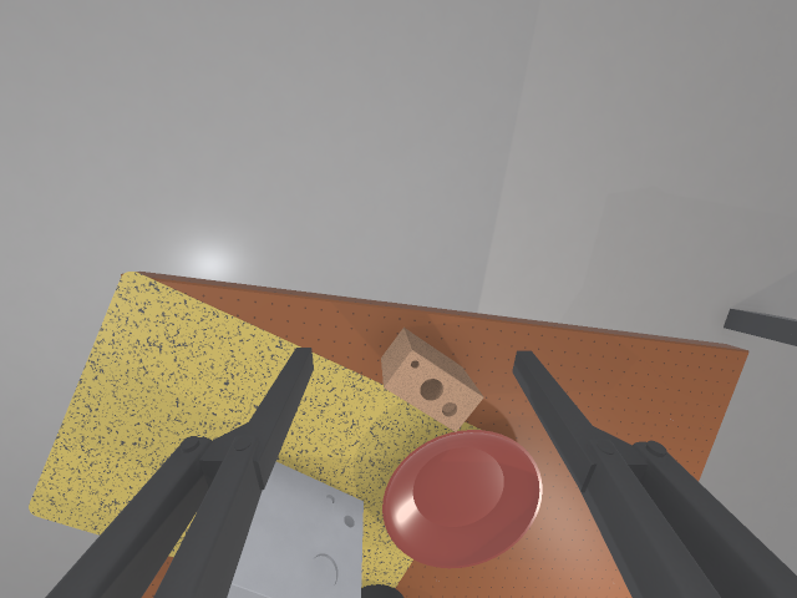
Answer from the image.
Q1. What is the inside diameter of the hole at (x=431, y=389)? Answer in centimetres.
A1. 2

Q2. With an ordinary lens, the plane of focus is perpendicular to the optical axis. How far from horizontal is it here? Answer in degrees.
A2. 13

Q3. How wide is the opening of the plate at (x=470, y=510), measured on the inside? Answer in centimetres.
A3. 19

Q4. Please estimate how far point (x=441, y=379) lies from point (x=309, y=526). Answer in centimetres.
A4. 21

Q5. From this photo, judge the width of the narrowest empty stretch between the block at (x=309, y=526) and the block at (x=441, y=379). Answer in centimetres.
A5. 17

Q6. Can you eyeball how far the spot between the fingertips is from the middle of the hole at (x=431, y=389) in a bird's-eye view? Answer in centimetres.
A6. 9

